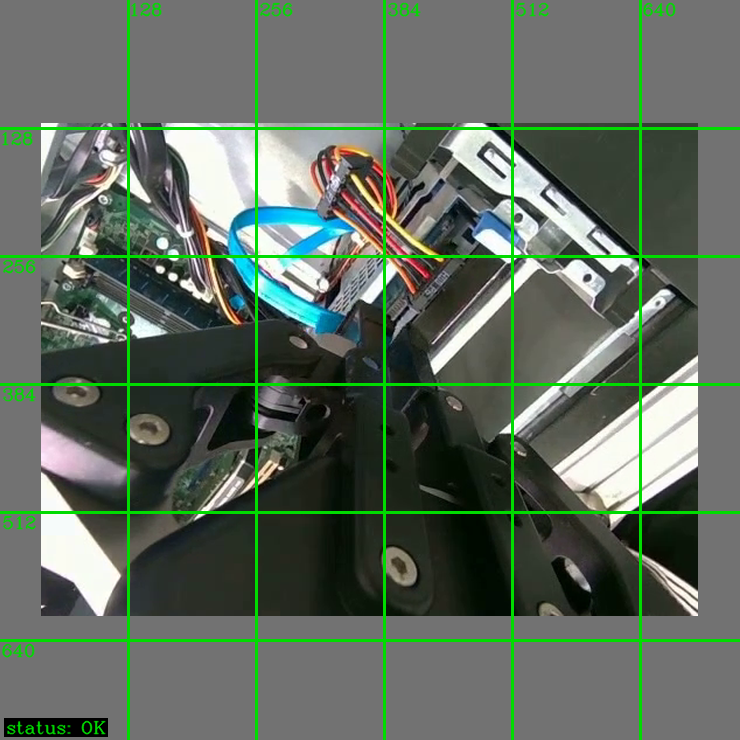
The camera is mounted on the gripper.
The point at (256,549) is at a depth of 64 mm.
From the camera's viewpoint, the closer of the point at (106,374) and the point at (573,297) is the point at (106,374).
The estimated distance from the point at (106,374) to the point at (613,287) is 163 mm.
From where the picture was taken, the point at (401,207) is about 226 mm away.
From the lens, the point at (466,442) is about 112 mm away.
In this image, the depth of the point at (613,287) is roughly 167 mm.
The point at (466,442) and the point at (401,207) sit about 149 mm from each other.
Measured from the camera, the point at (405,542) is 69 mm away.
